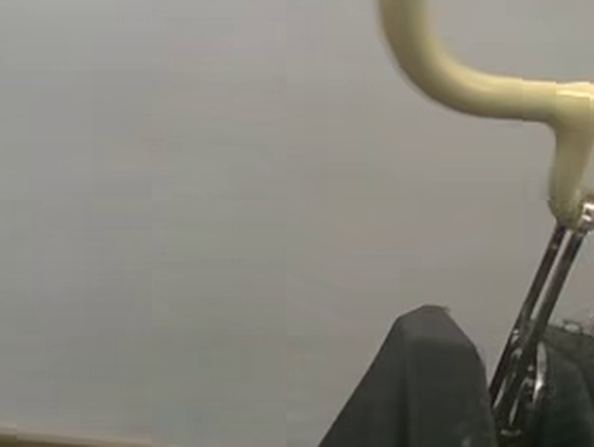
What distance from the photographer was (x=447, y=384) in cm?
7.5

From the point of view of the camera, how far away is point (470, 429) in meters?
0.070

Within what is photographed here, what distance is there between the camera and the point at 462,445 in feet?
0.223

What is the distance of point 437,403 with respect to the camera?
73mm

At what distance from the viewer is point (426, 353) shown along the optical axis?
0.079 m

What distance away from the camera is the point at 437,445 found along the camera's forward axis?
68 mm

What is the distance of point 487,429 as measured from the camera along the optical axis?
7.0 centimetres

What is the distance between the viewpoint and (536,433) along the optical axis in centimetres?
8.1

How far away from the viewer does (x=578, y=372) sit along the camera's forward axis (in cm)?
7.8
